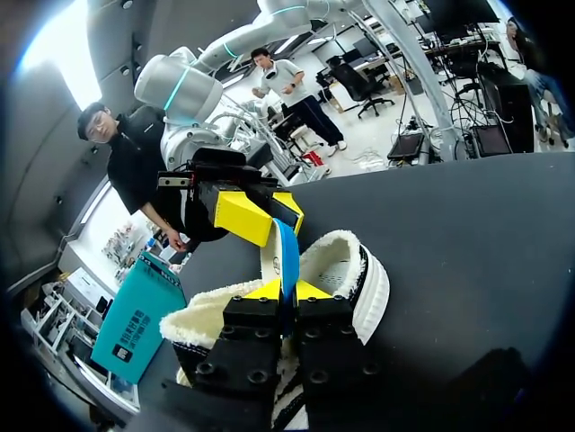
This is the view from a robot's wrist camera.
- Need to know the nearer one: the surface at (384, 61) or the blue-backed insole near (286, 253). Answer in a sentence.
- Depth-wise, of the surface at (384, 61) and the blue-backed insole near (286, 253), the nearer is the blue-backed insole near (286, 253).
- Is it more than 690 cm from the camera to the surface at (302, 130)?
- no
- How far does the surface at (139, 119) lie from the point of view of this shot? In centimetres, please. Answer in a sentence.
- The range from the camera to the surface at (139, 119) is 63.5 cm.
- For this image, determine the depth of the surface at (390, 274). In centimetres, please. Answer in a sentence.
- The surface at (390, 274) has a depth from the camera of 14.0 cm.
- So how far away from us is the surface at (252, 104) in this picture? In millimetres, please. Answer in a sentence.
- Measured from the camera, the surface at (252, 104) is 1443 mm away.
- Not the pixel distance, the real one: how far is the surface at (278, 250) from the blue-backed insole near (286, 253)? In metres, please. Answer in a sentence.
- A string stretched from the surface at (278, 250) to the blue-backed insole near (286, 253) would measure 0.010 m.
